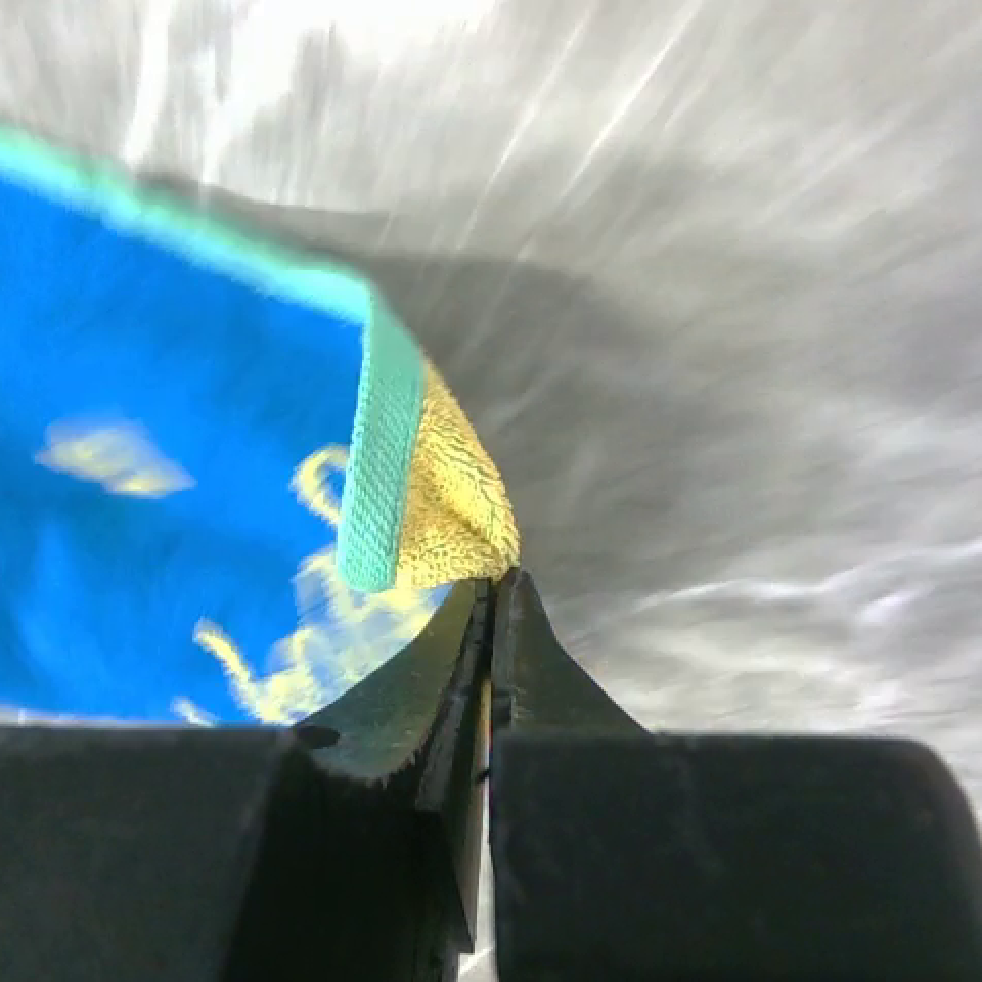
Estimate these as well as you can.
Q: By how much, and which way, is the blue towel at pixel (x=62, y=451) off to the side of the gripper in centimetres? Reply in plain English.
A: 13.7 centimeters left, more or less.
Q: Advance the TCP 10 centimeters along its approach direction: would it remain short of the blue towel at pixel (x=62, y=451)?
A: no
